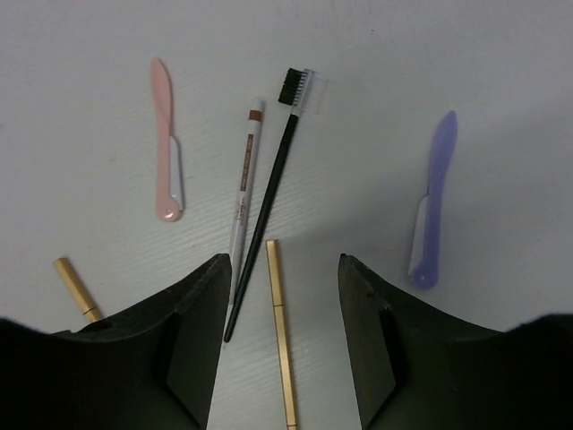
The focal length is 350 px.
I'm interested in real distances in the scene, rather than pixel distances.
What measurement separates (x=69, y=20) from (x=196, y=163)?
5.16 inches

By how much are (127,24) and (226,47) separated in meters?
0.069

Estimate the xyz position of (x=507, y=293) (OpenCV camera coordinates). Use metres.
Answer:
(0.130, 0.046, 0.203)

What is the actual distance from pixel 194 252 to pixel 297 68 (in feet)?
0.429

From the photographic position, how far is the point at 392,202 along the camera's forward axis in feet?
0.690

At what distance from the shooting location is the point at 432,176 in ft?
0.679

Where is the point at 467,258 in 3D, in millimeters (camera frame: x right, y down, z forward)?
(108, 26, 206)

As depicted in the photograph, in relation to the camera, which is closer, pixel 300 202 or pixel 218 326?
pixel 218 326

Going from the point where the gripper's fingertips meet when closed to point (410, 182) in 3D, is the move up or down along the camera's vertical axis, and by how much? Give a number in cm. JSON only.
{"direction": "up", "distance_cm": 3.9}

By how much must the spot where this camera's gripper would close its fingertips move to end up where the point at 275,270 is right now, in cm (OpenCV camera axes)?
(-0.5, 1.3, 6.4)

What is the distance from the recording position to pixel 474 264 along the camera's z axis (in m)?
0.205

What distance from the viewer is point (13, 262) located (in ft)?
0.770

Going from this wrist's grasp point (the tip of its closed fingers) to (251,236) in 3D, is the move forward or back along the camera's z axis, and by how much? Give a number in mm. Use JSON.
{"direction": "forward", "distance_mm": 70}

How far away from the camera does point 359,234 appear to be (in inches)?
8.35

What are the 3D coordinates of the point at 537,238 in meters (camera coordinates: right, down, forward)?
(0.147, 0.015, 0.202)

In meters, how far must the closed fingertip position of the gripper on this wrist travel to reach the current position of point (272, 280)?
0.068

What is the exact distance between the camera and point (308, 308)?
0.705 feet

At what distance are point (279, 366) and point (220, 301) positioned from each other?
11.2cm

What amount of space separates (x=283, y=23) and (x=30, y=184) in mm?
197

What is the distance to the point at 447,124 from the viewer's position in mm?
207

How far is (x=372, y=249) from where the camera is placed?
0.693ft

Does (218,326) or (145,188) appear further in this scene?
(145,188)

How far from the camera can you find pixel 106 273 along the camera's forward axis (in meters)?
0.228

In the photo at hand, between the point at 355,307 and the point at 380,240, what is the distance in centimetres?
10.7
